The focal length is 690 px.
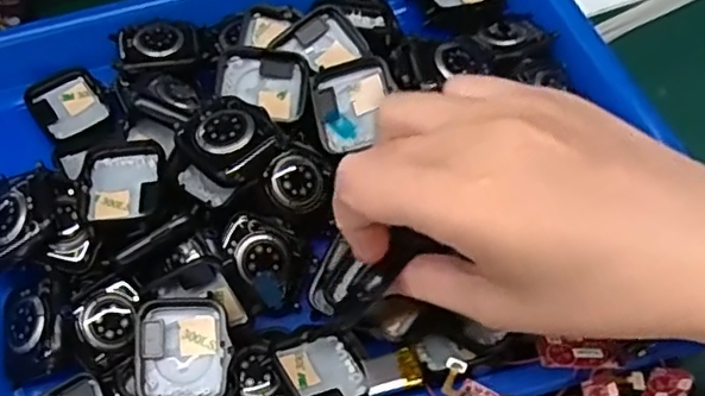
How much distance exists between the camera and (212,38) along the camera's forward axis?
0.354 metres

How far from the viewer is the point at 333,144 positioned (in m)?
0.320

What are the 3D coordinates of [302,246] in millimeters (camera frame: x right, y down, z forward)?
(-23, 21, 298)

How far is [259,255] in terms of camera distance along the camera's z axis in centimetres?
28.7

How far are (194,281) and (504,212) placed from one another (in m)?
0.126

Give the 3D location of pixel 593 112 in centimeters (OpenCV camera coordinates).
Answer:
(7.4, -2.6, 24.7)

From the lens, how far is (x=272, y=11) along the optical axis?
350 millimetres

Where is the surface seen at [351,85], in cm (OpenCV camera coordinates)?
(-0.4, -5.2, 33.0)

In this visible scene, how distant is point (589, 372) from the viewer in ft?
0.896

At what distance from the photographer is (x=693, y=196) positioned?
0.232 m

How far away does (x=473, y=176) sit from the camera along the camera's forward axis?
213mm

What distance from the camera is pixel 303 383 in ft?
0.886

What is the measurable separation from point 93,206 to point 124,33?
0.352 ft

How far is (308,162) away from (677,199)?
0.142 metres

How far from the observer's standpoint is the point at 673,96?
407 millimetres

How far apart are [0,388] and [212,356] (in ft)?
0.292
